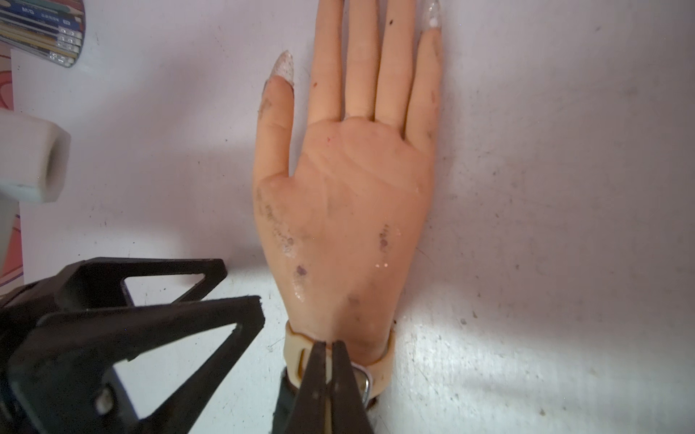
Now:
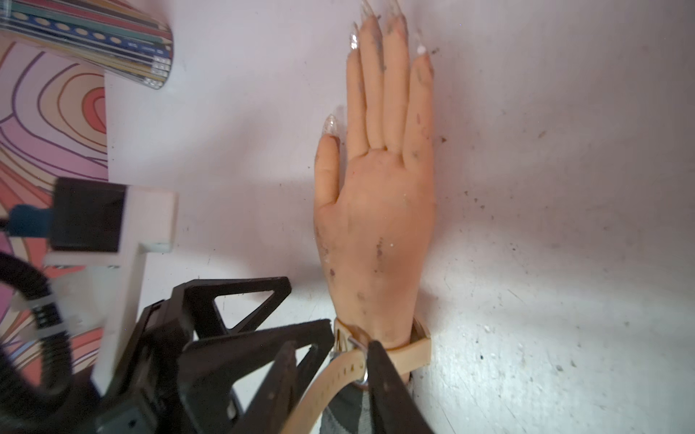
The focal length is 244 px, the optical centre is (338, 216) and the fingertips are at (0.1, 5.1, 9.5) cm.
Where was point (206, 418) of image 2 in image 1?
[55, 413]
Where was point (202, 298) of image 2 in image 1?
[106, 279]
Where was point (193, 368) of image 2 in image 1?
[43, 345]
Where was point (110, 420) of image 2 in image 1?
out of view
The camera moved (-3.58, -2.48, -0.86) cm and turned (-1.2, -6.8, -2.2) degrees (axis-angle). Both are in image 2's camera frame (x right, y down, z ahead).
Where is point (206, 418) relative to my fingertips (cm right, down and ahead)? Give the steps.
Same point in image 1: (55, 413)
Lens distortion: small
Without the rotation = (55, 413) rotated by (1.2, 6.8, 2.2) degrees = (112, 374)
Shift in x = 112 - 206 = -94 px
Pixels from centre = 112 - 338 = -226 px
Depth = (focal length * move right - pixels from centre * move ahead) / shift = (244 * (-3.58) - (-226) * (-0.86)) / (-94) = (-873.52 - 194.36) / (-94) = -1067.88 / (-94) = 11.4 cm
Right of the camera ~ -6.2 cm
Down from the camera ~ 8.9 cm
Offset = (right, down, depth) - fingertips = (-6.2, 8.9, 11.4) - (0.1, 5.1, 9.5) = (-6.3, 3.8, 1.9) cm
Is that point where the fingertips would close? no
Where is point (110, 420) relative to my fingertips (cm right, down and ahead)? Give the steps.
Same point in image 1: out of view, so can't triangulate
Estimated depth ~ 9.8 cm
Right of the camera ~ -9.2 cm
Down from the camera ~ 7.7 cm
Offset = (right, down, depth) - fingertips = (-9.2, 7.7, 9.8) - (0.1, 5.1, 9.5) = (-9.3, 2.6, 0.3) cm
Is that point where the fingertips would close? no
